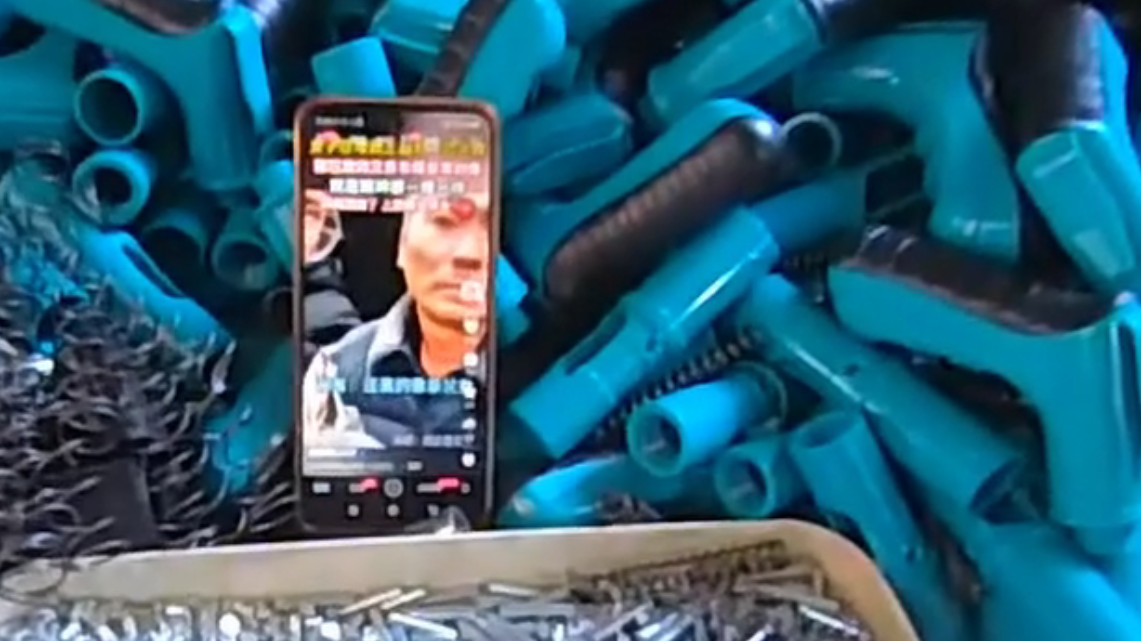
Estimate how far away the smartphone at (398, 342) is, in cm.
50.4
